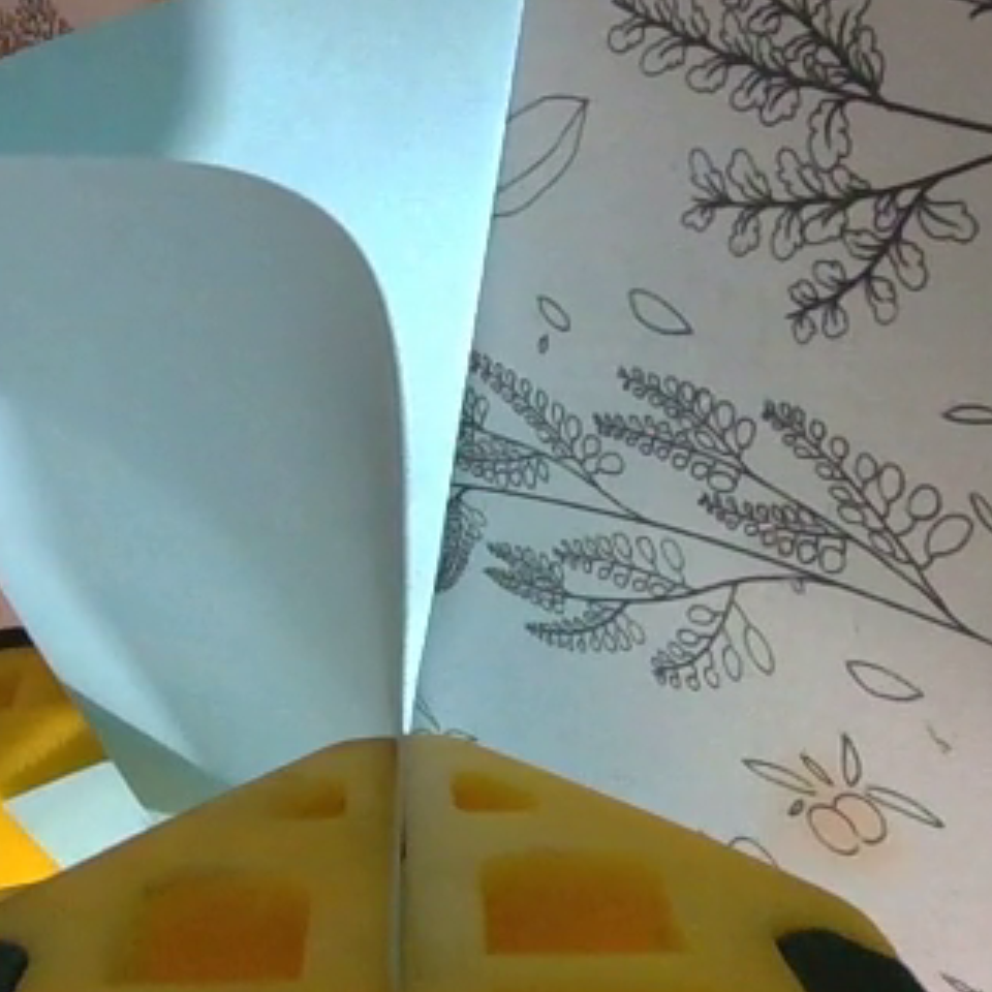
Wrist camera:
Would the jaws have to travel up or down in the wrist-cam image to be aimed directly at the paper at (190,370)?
up

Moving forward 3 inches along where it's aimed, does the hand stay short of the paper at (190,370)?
nope

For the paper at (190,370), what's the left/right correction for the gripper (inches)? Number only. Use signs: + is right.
-0.7

